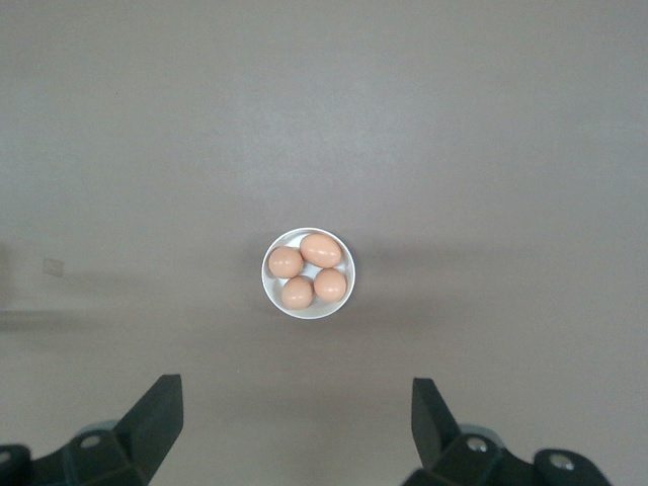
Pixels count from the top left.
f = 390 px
1. Is it a mistake to think the bowl near (318, 309) is smaller in real life than the brown egg near (329, 280)? Return JSON.
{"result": "yes"}
2. Comparing the bowl near (318, 309) with the brown egg near (329, 280), is it an error to call the bowl near (318, 309) the larger one? Return JSON.
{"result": "no"}
